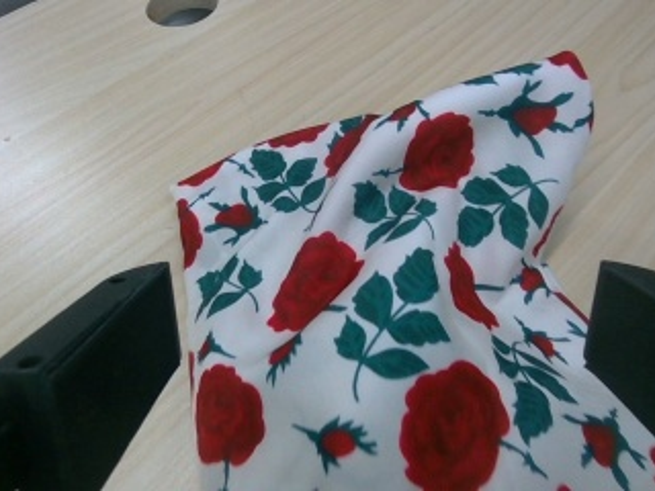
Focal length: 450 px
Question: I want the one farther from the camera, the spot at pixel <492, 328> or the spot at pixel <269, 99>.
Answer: the spot at pixel <269, 99>

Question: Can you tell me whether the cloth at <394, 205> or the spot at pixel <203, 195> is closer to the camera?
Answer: the cloth at <394, 205>

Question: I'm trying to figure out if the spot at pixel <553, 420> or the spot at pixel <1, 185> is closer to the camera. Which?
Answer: the spot at pixel <553, 420>

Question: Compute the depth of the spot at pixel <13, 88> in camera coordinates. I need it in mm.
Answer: 275 millimeters

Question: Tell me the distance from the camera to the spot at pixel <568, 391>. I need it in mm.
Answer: 142 millimeters

